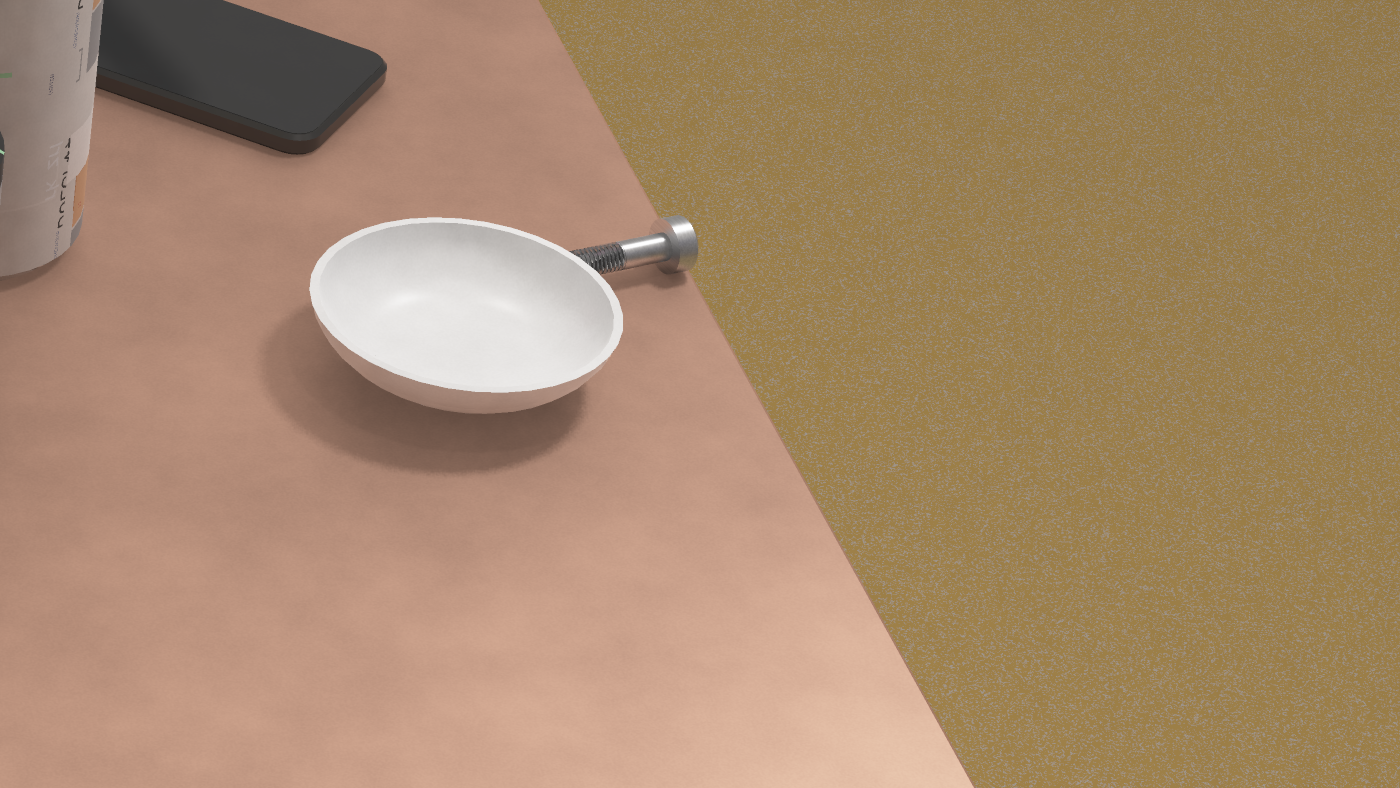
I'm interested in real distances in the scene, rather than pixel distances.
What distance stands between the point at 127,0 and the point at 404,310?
20.2cm

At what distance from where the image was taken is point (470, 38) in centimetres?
156.1

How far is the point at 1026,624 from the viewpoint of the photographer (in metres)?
2.686

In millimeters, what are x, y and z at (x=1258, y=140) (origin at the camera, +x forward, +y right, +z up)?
(3250, 420, 190)

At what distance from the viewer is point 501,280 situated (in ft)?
4.625

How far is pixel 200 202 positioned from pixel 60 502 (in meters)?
0.181

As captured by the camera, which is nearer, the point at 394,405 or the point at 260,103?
the point at 394,405

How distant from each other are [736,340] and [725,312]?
0.034m

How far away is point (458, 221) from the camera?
1410mm

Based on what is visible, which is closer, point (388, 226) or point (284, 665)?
point (284, 665)

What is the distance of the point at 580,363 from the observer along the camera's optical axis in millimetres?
1376

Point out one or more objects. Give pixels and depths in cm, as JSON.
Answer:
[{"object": "bowl", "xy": [465, 313], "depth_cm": 140.2}]

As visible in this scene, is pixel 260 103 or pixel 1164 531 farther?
pixel 1164 531

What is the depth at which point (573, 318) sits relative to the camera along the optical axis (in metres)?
1.396

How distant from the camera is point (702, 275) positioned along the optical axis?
2.964 m

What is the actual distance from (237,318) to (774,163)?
1738 millimetres

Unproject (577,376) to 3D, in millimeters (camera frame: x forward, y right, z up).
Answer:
(1346, -38, 5)

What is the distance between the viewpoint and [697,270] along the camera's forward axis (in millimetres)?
2968
